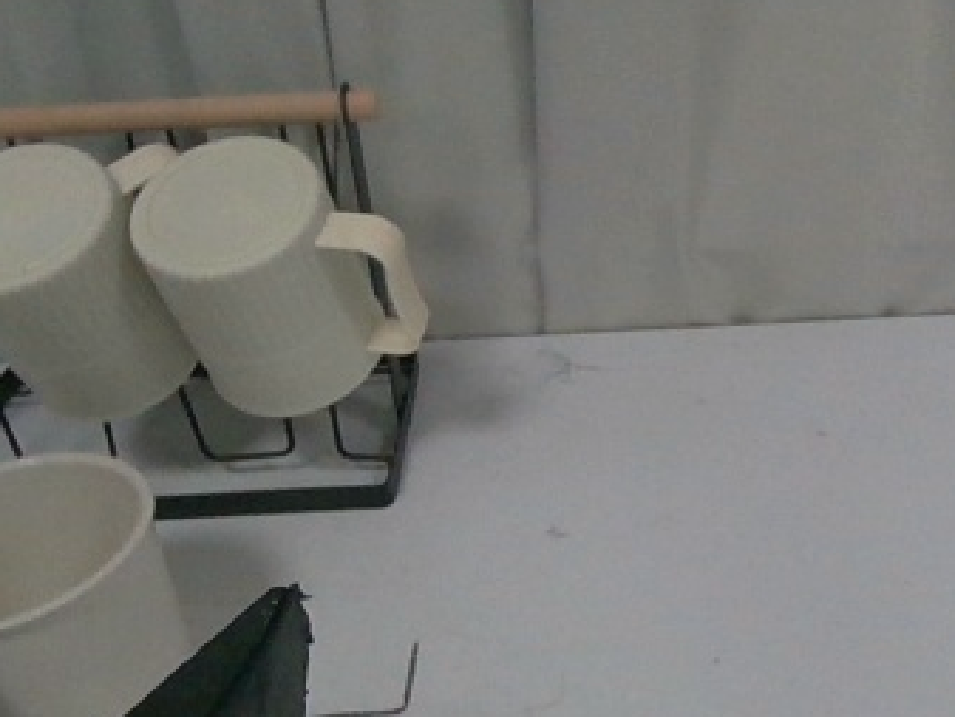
[request] More than 1.8in wide: is that true of the cup @ (245,242)? Yes or no?
[reply] yes
[request] How long is the cup @ (245,242), measured along its longest visible side? Report lengths in inches. Tell me briefly.
[reply] I'd guess 4.6in.
